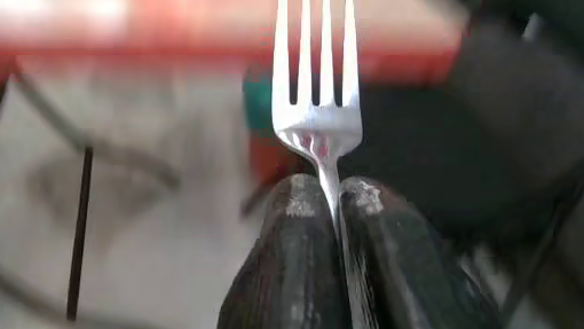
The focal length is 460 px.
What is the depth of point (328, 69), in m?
0.107
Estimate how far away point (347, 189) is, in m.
0.083
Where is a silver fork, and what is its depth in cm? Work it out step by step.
Pixel: (324, 131)
Edges: (273, 112), (359, 106)
Size in pixels = sqrt((359 - 273)^2 + (112 - 106)^2) = 86 px
Actual size: about 2.2 cm
Depth = focal length * actual size / size in pixels = 460 * 2.2 / 86 = 11.8 cm
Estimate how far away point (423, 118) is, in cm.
81.2
